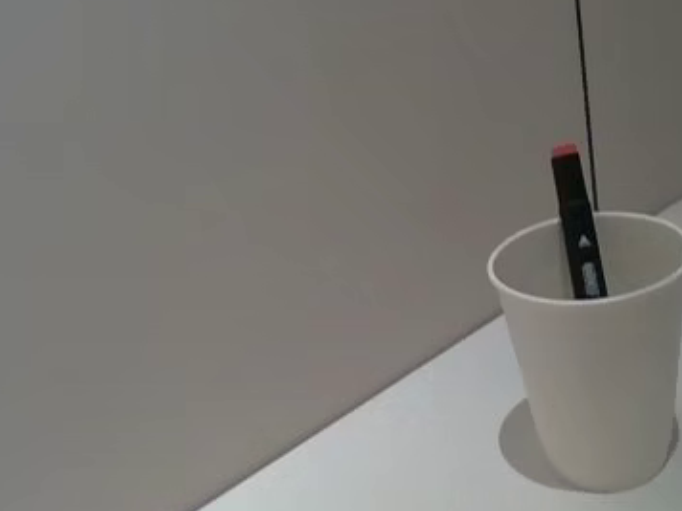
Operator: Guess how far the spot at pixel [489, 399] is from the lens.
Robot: 433 mm
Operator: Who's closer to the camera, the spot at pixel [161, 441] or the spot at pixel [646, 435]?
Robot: the spot at pixel [646, 435]
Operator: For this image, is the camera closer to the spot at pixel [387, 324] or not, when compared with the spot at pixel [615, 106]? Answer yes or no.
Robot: yes
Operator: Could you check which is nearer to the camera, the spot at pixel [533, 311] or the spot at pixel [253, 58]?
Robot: the spot at pixel [533, 311]
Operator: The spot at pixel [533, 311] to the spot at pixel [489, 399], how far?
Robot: 149 mm
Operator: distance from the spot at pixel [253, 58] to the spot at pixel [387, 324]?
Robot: 171 mm
